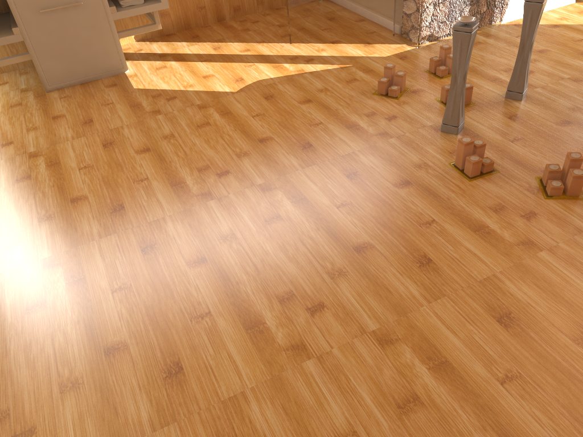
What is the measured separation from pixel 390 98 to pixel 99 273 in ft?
5.19

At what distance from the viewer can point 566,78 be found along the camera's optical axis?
2.49m

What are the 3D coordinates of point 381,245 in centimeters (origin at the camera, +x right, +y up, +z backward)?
(30, -9, -169)

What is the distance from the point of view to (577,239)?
1635mm

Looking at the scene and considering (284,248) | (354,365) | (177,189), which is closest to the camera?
(354,365)

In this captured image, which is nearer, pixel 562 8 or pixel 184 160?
pixel 184 160

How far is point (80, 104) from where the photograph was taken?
108 inches

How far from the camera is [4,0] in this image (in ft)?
9.82

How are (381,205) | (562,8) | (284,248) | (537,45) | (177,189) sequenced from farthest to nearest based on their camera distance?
(562,8) > (537,45) > (177,189) > (381,205) > (284,248)

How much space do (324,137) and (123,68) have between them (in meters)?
1.48

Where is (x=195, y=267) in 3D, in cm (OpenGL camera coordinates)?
(-32, -16, -169)

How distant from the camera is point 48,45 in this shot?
2775 mm

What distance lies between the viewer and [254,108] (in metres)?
2.53

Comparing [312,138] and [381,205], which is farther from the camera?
[312,138]

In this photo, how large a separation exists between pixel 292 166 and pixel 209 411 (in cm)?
111

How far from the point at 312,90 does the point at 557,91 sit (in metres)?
1.18

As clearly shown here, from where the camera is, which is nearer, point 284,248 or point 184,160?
point 284,248

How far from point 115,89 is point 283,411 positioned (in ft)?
7.31

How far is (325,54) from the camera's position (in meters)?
2.98

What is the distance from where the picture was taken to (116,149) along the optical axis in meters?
2.34

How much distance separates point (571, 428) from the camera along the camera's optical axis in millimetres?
1169

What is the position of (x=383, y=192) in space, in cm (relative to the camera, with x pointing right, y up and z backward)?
(35, 10, -192)

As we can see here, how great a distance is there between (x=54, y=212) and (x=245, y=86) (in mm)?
1231
